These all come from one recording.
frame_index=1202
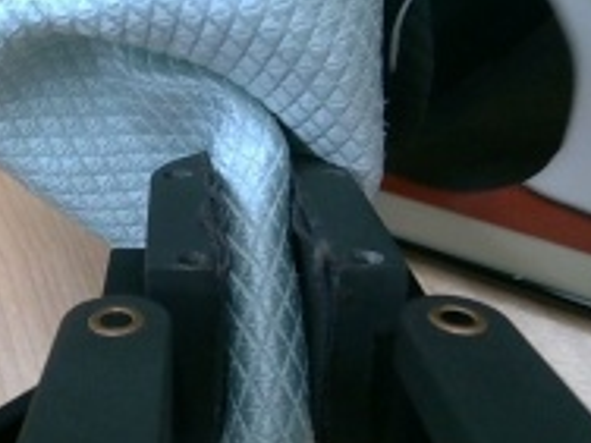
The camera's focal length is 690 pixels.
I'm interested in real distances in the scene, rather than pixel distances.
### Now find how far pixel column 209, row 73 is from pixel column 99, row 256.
About 7 centimeters

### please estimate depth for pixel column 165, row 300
About 7 centimeters

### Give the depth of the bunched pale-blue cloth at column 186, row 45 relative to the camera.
About 8 centimeters

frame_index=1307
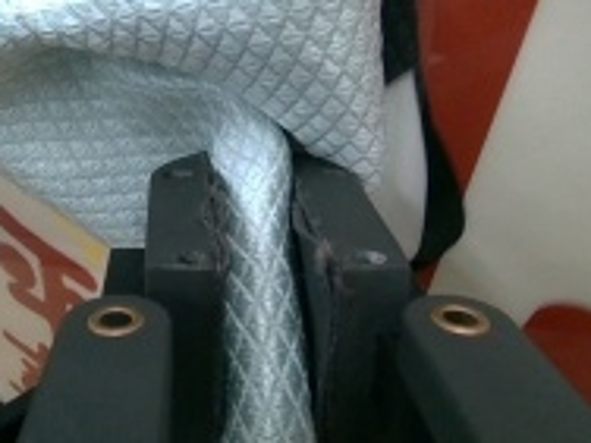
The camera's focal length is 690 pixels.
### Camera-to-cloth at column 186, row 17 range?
About 8 centimeters

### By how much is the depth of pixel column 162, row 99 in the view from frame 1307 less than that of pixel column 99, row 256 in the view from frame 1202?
5 centimeters

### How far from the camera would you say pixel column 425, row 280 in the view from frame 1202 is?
About 12 centimeters

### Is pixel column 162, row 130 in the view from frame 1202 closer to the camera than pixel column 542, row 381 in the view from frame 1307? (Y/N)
N

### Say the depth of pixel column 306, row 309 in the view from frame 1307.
About 9 centimeters

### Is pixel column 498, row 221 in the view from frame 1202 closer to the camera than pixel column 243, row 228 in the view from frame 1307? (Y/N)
N

